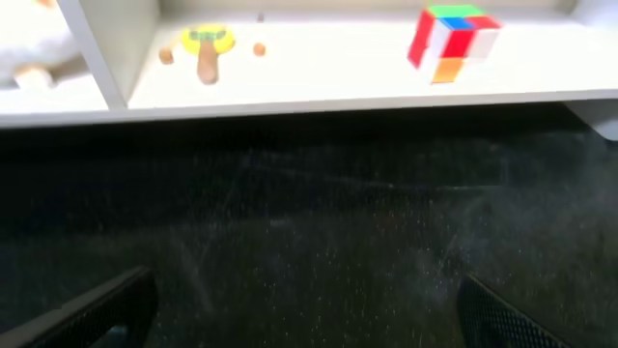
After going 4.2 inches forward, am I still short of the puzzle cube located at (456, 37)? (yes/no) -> Yes.
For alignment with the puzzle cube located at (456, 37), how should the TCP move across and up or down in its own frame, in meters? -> right by 0.118, up by 0.053
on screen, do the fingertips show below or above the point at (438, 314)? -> Above.
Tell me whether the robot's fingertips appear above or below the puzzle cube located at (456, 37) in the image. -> Below.
